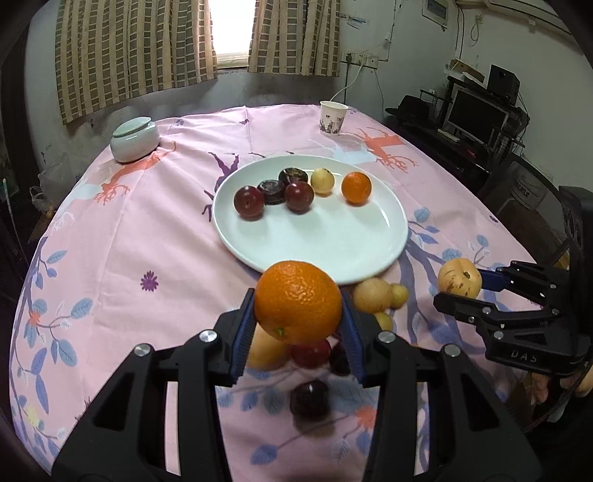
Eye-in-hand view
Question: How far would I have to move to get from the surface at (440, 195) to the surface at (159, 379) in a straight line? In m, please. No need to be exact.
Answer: 0.46 m

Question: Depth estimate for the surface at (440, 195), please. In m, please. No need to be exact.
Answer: 0.37 m

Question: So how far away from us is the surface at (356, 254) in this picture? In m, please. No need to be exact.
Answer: 0.27 m

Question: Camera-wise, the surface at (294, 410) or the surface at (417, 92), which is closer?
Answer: the surface at (294, 410)

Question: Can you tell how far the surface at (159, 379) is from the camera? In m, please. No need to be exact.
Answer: 0.06 m

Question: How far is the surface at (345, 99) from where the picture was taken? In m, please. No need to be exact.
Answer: 1.15 m

